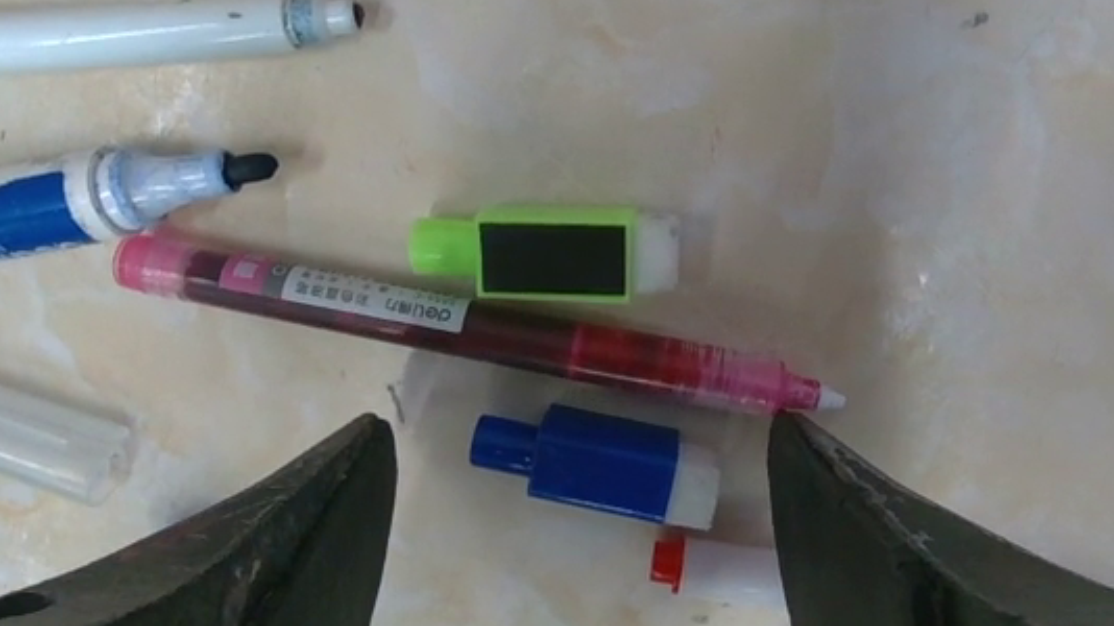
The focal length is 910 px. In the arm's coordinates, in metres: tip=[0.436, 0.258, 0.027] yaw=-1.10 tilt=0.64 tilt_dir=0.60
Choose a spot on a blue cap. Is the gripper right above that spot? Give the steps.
Blue cap: pixel (595, 458)
Going straight down, the gripper lands at: (581, 430)
Gap right in the picture: about 0.002 m
Gap up in the picture: about -0.002 m
Picture right, in the arm's axes = (cos(yaw), sin(yaw)) = (cos(-1.10), sin(-1.10)) = (0.454, -0.891)
Picture up, in the arm's axes = (-sin(yaw), cos(yaw)) = (0.891, 0.454)
Move = gap right * picture right + gap up * picture up = 0.002 * (0.454, -0.891) + (-0.002) * (0.891, 0.454) = (-0.001, -0.003) m
Goal = tip + move = (0.436, 0.258) + (-0.001, -0.003) = (0.435, 0.255) m
Length of the move = sqrt((-0.001)^2 + (-0.003)^2) = 0.003 m
Lined up (within 0.02 m)? 0.003 < 0.02, so yes
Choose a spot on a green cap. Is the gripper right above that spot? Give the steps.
Green cap: pixel (441, 238)
Going straight down, the gripper lands at: (581, 430)
Gap right in the picture: about -0.022 m
Gap up in the picture: about 0.032 m
Picture right, in the arm's axes = (cos(yaw), sin(yaw)) = (cos(-1.10), sin(-1.10)) = (0.454, -0.891)
Picture up, in the arm's axes = (-sin(yaw), cos(yaw)) = (0.891, 0.454)
Move = gap right * picture right + gap up * picture up = -0.022 * (0.454, -0.891) + 0.032 * (0.891, 0.454) = (0.019, 0.034) m
Goal = tip + move = (0.436, 0.258) + (0.019, 0.034) = (0.455, 0.292) m
Length of the move = sqrt(0.019^2 + 0.034^2) = 0.039 m
Lined up (within 0.02 m)? 0.039 >= 0.02, so no
